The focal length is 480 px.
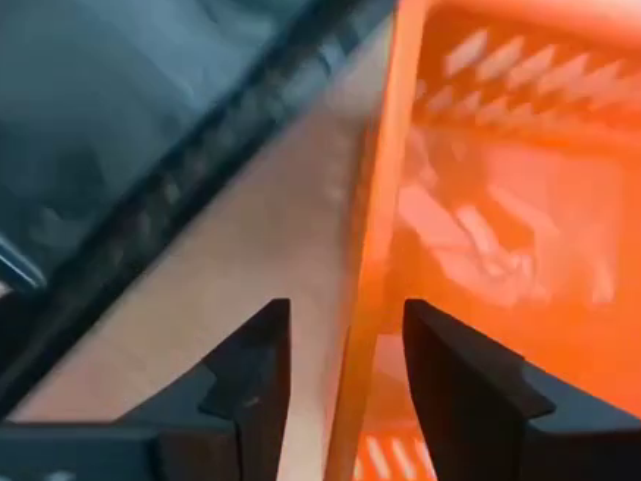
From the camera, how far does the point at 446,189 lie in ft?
0.485

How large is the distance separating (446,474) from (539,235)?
99 millimetres

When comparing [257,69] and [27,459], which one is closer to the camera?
[27,459]

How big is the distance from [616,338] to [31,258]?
0.188 meters

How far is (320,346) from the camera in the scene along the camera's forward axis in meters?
0.138

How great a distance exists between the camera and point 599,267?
0.164m

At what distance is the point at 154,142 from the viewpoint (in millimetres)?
123

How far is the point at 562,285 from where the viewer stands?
0.161m

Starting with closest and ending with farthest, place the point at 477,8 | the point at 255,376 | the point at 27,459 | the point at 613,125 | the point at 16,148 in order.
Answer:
the point at 27,459 → the point at 255,376 → the point at 477,8 → the point at 16,148 → the point at 613,125

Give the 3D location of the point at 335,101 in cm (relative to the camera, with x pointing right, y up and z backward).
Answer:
(0.4, 3.8, -13.0)

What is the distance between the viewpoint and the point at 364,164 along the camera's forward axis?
13.2cm

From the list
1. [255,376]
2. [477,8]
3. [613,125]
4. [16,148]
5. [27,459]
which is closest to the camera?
[27,459]

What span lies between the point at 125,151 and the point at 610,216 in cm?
15.6

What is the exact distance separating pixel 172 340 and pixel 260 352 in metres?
0.064

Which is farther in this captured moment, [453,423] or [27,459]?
[453,423]

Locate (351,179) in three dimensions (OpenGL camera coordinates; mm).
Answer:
(9, 17, -134)

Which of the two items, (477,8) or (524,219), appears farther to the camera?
(524,219)

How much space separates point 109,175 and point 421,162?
8.9cm

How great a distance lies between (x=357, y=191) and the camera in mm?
134

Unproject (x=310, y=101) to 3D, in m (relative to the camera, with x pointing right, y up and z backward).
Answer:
(-0.003, 0.038, -0.129)

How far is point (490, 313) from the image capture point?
0.155 m

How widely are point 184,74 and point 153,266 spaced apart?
51 mm

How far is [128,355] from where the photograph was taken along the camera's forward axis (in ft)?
0.417
